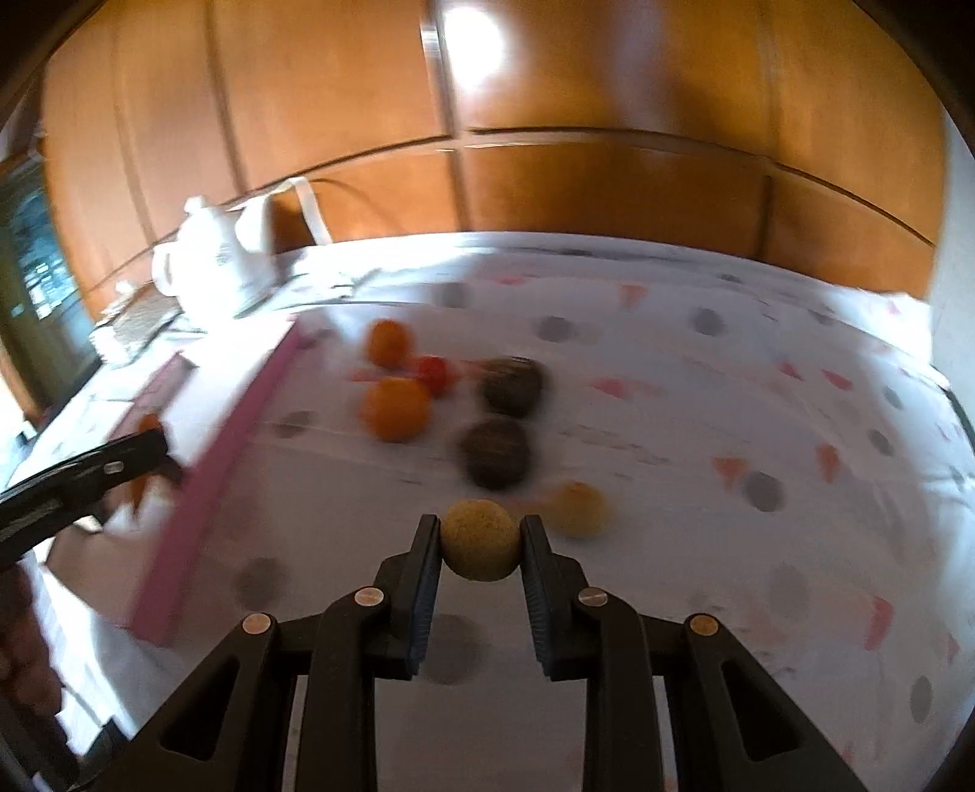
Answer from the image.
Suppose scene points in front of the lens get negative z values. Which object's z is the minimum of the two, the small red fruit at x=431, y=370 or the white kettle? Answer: the white kettle
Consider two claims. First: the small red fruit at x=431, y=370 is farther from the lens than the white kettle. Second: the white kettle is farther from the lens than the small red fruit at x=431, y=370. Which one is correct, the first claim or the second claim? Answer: the second claim
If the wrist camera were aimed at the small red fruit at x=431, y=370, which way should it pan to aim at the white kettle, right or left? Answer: left
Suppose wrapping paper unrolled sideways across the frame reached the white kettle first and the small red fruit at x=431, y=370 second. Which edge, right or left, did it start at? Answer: left
